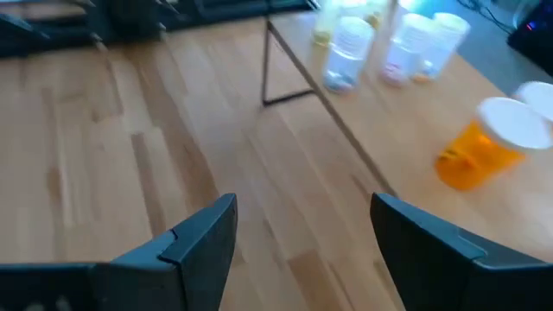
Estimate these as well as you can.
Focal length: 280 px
Prompt: Along the gripper's pointing direction, would the white cap at (515, 126) lie beyond a 56 millimetres advance? (Y/N)
Response: Y

Prompt: aim check on the bottle at (354, 34), tolerance 40 millimetres
(Y/N)
Response: N

Prompt: With respect to the gripper, is the white cap at (515, 126) located on the left or on the right? Tell me briefly.
Response: Right, judging by the image.

Prompt: Would the hand remain short of the bottle at (354, 34) following a 280 millimetres forward move along its axis? (Y/N)
Response: N

Prompt: Find the gripper-frame vertical offset from the pointing axis to the white cap at (515, 126). Tell me briefly.
Response: Approximately 8 millimetres up.

